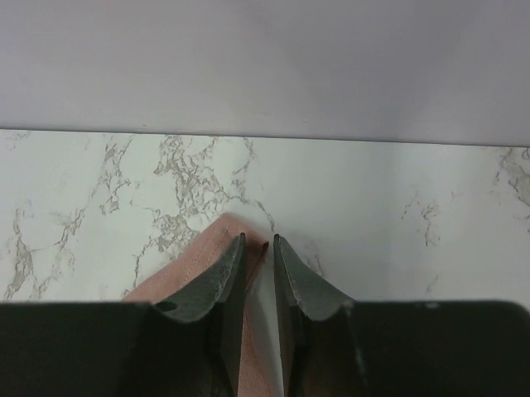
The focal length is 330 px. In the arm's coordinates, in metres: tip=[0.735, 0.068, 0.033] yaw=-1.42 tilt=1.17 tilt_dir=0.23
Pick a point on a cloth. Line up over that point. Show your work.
Cloth: at (214, 240)
Where the gripper would land: (262, 246)
Offset right in the image ≈ -0.024 m
Offset up in the image ≈ 0.004 m
Image right, in the arm's axes = (cos(yaw), sin(yaw)) = (cos(-1.42), sin(-1.42)) = (0.150, -0.989)
Image up, in the arm's axes = (-sin(yaw), cos(yaw)) = (0.989, 0.150)
Move = offset right × image right + offset up × image up = -0.024 × (0.150, -0.989) + 0.004 × (0.989, 0.150) = (0.000, 0.024) m
New position = tip + move = (0.735, 0.068) + (0.000, 0.024) = (0.735, 0.092) m
Distance to move = √(0.000² + 0.024²) = 0.024 m
Lined up to begin with (within 0.02 m)? 0.024 ≥ 0.02, so no
